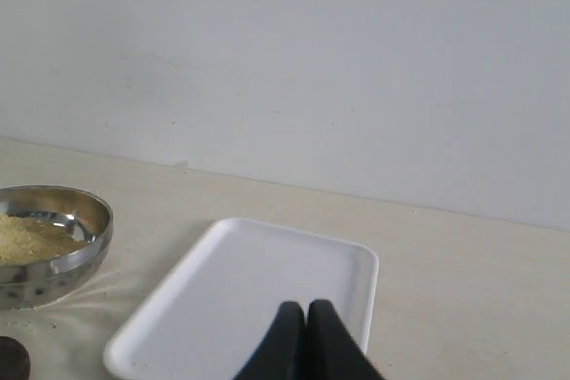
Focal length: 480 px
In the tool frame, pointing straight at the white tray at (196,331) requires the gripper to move down.
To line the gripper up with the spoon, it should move 203 mm to the left and 157 mm down.
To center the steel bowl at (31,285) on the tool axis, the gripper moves 209 mm to the left and 114 mm down.
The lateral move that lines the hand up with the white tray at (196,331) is 94 mm to the left.
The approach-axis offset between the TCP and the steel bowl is 227 mm.
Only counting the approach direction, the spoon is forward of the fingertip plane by 177 mm.
